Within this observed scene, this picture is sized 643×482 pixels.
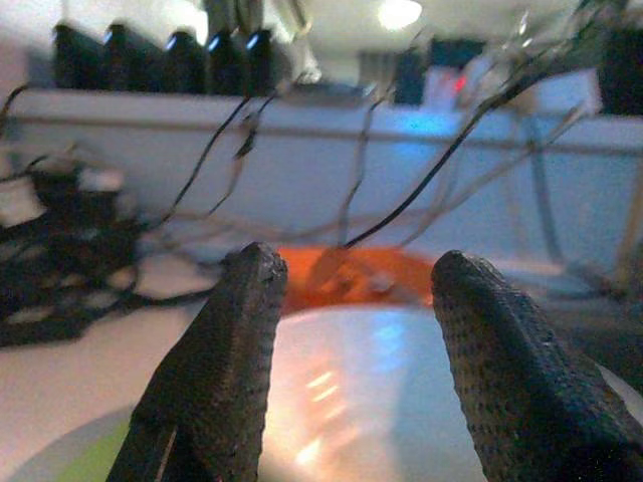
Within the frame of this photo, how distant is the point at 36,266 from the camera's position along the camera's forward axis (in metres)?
0.332

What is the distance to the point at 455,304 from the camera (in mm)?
87

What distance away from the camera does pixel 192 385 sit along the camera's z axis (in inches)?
2.42

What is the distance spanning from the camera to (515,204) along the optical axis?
1.752 feet

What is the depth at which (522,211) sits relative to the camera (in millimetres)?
535

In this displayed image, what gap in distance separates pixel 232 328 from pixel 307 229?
0.496m

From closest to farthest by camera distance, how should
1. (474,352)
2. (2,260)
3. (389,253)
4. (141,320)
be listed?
1. (474,352)
2. (2,260)
3. (141,320)
4. (389,253)

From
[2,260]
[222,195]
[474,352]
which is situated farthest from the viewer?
[222,195]

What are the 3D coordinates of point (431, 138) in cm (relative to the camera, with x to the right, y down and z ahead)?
(13.8, -13.3, 51.6)

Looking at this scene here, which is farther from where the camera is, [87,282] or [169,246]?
[169,246]

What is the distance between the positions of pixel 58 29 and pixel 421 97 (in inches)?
21.47

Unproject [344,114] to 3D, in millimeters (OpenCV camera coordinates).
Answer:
(27, -163, 519)

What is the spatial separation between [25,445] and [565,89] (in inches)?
23.11

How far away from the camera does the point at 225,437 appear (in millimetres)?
61

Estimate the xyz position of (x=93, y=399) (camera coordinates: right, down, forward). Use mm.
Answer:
(-156, 107, 275)

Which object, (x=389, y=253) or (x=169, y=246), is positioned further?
(x=169, y=246)

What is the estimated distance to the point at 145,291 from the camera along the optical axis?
46.7 centimetres

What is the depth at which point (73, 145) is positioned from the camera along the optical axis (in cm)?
58.8

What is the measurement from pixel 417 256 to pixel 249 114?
28.1cm

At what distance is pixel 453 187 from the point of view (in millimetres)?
539

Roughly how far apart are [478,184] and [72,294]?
482mm

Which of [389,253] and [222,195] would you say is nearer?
[389,253]

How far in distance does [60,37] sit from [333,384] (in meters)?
0.668
